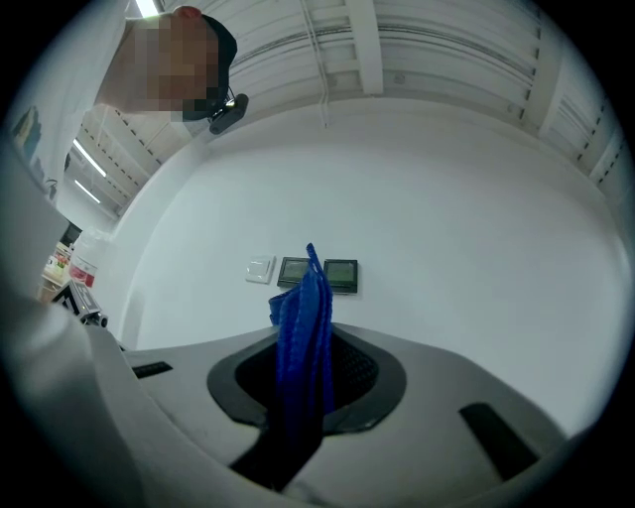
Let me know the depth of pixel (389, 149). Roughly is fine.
57 centimetres
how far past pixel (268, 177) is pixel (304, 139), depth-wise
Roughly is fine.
12 centimetres
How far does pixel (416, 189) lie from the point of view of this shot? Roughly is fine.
43 centimetres
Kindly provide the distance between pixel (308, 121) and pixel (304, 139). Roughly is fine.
27 centimetres
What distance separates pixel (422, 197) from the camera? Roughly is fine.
41 centimetres
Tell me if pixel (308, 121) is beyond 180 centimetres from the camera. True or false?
false
